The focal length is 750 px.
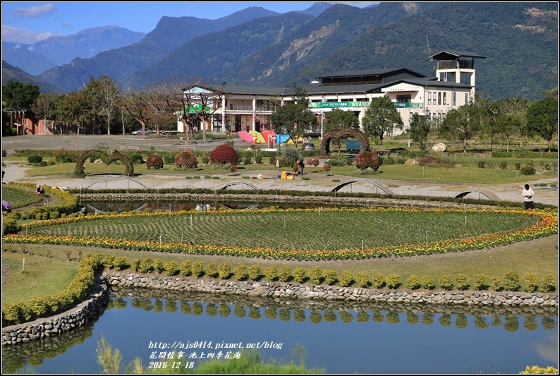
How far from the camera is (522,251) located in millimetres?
32969

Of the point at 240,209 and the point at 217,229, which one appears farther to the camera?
the point at 240,209

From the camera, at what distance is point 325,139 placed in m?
73.1

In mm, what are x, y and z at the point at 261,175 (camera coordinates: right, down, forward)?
(-1511, -1026, 60812)

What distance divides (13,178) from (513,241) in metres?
41.3

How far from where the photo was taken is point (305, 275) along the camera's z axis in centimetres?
2947

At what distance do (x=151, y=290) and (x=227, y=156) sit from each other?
119 ft

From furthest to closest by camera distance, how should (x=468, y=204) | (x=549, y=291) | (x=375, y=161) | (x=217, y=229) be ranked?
(x=375, y=161) → (x=468, y=204) → (x=217, y=229) → (x=549, y=291)

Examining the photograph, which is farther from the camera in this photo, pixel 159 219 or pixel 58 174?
pixel 58 174

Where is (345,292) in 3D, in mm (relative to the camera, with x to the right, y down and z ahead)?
(2463, 3898, 28094)

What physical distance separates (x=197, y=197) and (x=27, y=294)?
27236mm

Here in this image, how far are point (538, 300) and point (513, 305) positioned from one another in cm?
93

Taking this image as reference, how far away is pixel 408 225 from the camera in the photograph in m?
38.6

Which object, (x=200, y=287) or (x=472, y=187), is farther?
(x=472, y=187)

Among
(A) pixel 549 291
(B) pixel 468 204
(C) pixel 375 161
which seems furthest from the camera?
(C) pixel 375 161

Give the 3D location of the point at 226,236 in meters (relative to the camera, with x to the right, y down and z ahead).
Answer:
(-2.57, 2.35, 36.28)

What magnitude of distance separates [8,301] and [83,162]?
36.3 m

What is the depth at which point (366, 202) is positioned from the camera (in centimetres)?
5022

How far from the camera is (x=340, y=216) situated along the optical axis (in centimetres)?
4125

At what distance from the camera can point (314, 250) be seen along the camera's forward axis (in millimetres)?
33094

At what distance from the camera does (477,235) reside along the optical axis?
36.2 m

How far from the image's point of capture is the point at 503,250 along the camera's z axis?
33.3 metres

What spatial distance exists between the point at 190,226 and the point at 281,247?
23.2ft
